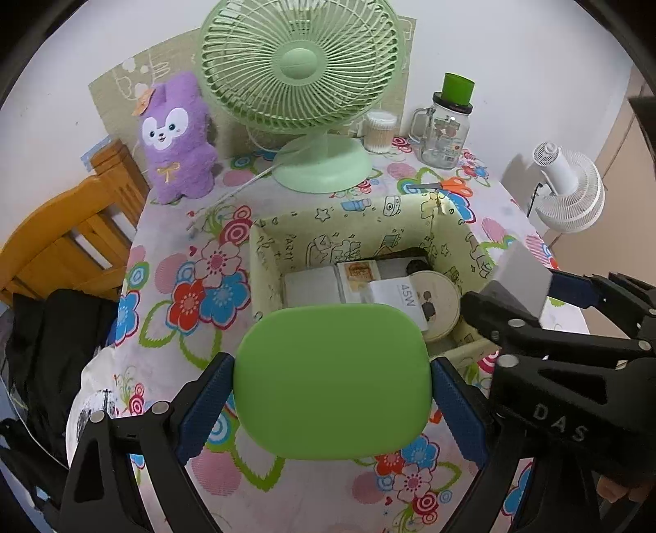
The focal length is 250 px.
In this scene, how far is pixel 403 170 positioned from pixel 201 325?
39.9cm

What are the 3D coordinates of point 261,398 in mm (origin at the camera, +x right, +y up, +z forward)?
(-30, -49, 98)

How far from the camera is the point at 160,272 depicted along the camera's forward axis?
30.1 cm

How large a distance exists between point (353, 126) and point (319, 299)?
39.9cm

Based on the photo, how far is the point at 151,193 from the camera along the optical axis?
15.54 inches

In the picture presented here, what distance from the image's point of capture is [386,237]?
255 millimetres

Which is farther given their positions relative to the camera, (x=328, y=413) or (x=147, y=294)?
(x=147, y=294)

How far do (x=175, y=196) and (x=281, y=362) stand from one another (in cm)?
40.5

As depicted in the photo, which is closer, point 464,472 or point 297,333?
point 297,333

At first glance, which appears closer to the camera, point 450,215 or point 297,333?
point 297,333

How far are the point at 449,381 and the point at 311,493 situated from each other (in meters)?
0.197

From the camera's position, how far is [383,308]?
0.116 m

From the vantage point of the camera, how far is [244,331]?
0.262m

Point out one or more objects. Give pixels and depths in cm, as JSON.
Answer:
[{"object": "green rounded case", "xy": [332, 381], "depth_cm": 10.1}]

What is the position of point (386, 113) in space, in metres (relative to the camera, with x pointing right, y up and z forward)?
(0.105, 0.319, 0.378)

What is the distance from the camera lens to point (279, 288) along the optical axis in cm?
23.3

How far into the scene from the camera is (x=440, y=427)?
209 mm

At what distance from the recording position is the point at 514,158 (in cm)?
57.4
